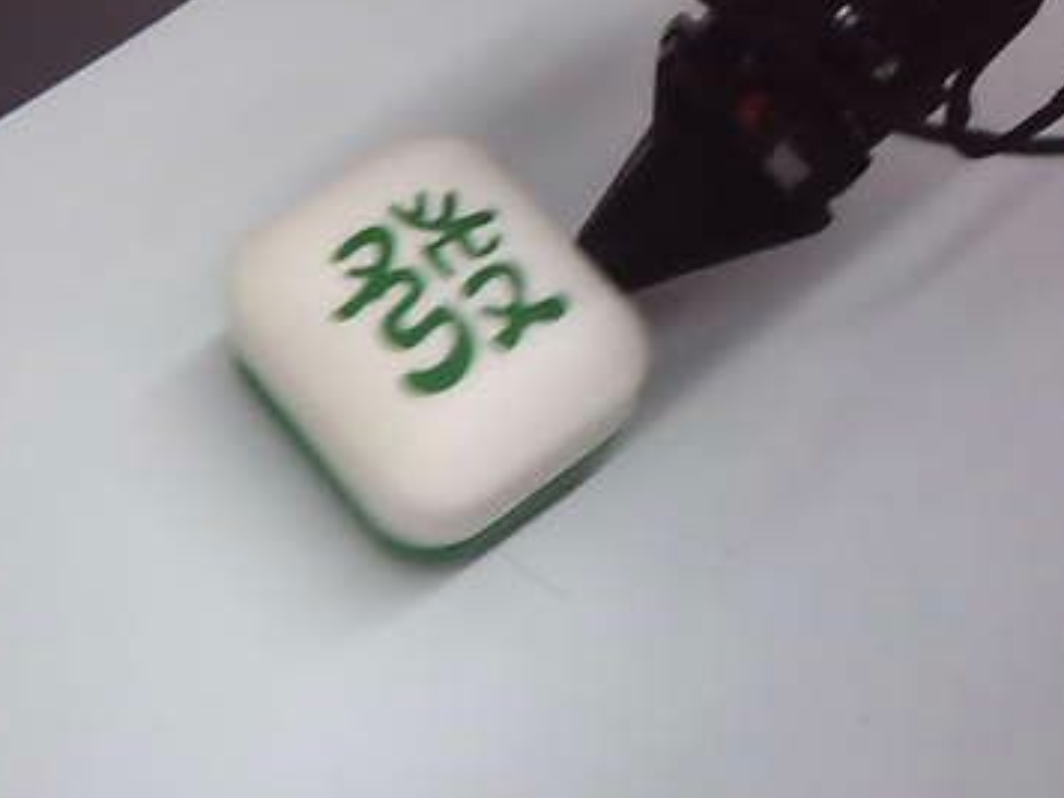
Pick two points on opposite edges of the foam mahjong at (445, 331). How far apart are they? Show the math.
True size ≈ 9.2 cm
Endpoints: (300, 448), (566, 235)
Apparent size = √((566 − 300)² + (448 − 235)²) = 341 px
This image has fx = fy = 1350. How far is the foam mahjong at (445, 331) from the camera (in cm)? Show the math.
Distance = focal length × true size / apparent size = 1350 × 9.2 / 341 = 36.4 cm
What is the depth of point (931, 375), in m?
0.43
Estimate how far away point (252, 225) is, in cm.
43.1
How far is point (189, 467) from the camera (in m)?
0.40
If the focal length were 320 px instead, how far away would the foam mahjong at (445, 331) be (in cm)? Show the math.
Distance = focal length × true size / apparent size = 320 × 9.2 / 341 = 8.6 cm
